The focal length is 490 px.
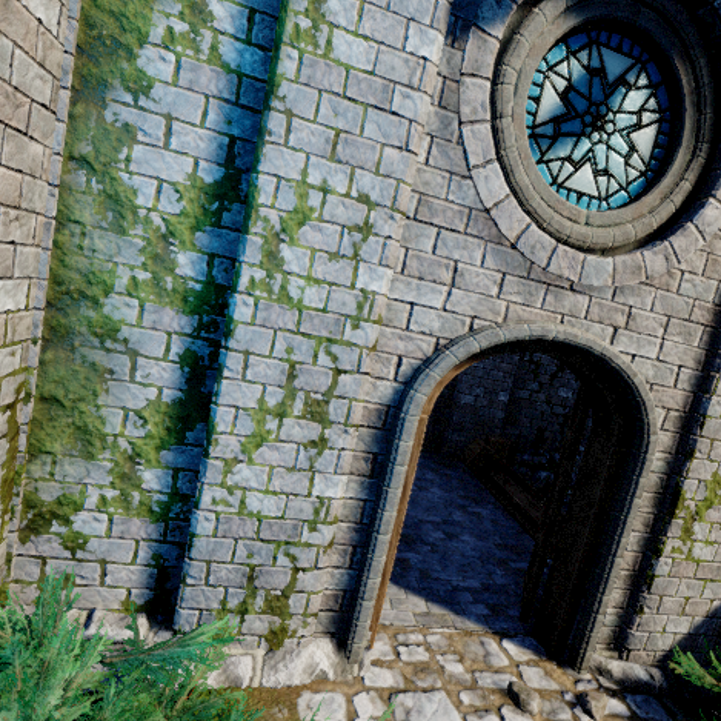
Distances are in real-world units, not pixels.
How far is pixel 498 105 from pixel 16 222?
3063 millimetres

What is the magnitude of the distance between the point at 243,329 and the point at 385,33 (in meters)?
2.03

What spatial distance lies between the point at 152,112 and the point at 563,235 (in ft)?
9.50

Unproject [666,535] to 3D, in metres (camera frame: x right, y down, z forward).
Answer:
(2.69, 1.54, 4.01)

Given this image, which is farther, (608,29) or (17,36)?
(608,29)

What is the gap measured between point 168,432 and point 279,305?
1194 millimetres

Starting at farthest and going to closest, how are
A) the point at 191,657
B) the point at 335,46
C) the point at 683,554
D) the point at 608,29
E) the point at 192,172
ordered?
the point at 683,554, the point at 608,29, the point at 192,172, the point at 335,46, the point at 191,657

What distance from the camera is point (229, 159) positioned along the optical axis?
10.8 ft

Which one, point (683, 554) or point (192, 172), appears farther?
point (683, 554)

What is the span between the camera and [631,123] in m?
3.73

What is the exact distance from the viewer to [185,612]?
3.54 meters

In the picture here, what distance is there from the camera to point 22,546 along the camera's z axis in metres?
3.53

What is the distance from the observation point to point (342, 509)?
12.1 ft

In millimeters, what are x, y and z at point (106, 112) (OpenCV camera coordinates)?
(-1492, -1474, 3169)

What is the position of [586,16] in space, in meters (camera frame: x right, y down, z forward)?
(1.63, -2.46, 3.44)

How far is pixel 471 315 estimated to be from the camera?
11.7 feet

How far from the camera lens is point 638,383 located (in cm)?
369

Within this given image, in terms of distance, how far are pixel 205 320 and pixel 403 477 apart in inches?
69.6

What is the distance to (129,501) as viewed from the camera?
3575 mm

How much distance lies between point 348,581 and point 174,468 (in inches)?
61.1

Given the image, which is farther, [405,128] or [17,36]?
[405,128]

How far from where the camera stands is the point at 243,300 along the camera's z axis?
324 centimetres

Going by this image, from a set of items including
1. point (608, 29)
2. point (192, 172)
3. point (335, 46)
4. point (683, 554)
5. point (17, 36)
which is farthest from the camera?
point (683, 554)
